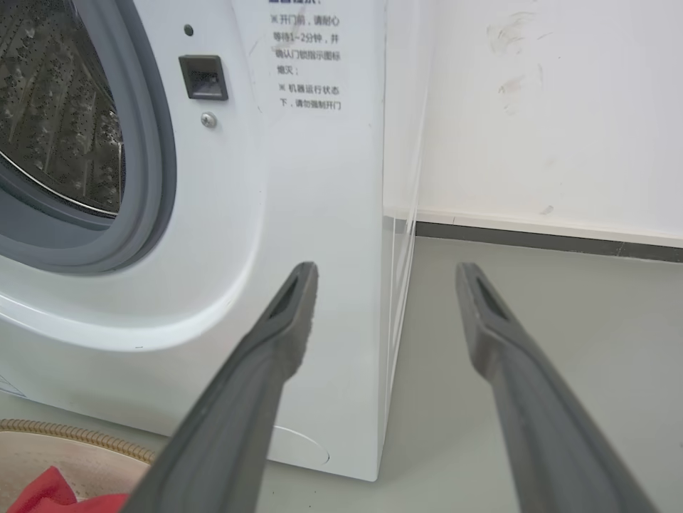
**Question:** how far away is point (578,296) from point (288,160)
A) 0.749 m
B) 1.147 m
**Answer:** A

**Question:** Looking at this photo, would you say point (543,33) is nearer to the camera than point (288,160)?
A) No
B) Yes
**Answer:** A

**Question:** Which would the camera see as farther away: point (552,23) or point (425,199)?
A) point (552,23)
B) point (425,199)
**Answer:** B

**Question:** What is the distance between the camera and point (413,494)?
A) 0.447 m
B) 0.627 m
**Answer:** A

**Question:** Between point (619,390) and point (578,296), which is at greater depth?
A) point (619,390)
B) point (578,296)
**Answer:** B

